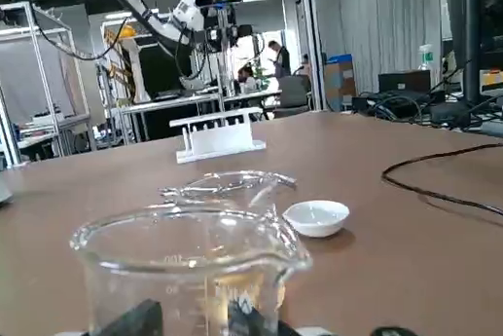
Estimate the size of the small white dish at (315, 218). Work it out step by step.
True size ≈ 6.1 cm
Opposite edges: (286, 219), (345, 219)
Size in pixels = 345 − 286 = 59 px
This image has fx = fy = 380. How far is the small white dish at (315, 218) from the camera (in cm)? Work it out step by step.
Distance from the camera = focal length × true size ÷ size in pixels = 380 × 6.1 ÷ 59 = 39.3 cm
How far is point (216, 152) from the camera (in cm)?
91.4
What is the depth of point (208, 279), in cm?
10.7
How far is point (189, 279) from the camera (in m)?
0.107
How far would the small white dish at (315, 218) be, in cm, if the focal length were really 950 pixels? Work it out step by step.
Distance from the camera = focal length × true size ÷ size in pixels = 950 × 6.1 ÷ 59 = 98.2 cm
